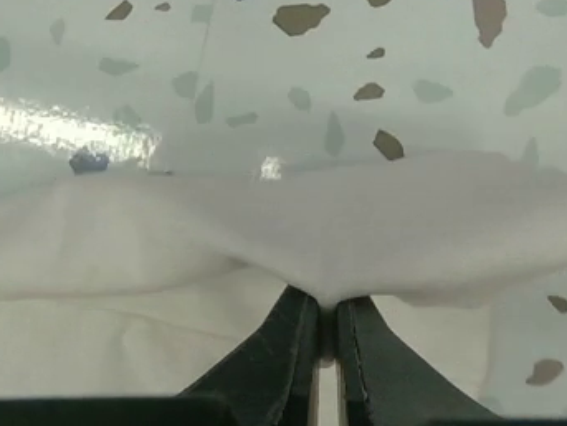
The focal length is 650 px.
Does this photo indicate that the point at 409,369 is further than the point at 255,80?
No

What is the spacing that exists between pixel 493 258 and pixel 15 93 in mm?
171

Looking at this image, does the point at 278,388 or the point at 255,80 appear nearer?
the point at 278,388

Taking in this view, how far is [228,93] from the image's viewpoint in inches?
9.07

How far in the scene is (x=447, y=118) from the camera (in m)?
0.23

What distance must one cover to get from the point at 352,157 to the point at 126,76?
84 millimetres

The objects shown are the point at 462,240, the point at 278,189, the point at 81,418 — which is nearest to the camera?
the point at 81,418

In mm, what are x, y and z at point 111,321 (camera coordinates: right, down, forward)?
(-60, 38, 234)

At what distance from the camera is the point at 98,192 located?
0.22 meters

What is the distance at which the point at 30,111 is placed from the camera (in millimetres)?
234

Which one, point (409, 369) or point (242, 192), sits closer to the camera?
point (409, 369)

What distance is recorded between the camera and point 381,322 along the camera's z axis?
0.363 feet

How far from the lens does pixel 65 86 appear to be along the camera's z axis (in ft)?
0.77

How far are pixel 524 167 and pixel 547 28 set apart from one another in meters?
0.05

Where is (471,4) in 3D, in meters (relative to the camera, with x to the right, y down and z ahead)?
(0.067, -0.074, 0.225)

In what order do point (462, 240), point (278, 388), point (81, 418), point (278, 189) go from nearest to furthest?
point (81, 418)
point (278, 388)
point (462, 240)
point (278, 189)

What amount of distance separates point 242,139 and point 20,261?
85 millimetres

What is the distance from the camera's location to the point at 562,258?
0.627 ft

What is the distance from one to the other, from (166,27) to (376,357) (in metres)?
0.17

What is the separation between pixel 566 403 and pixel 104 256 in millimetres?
171

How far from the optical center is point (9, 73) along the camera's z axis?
234mm

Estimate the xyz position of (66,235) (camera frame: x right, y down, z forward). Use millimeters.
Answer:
(-72, 7, 222)

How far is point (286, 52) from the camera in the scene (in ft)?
0.75
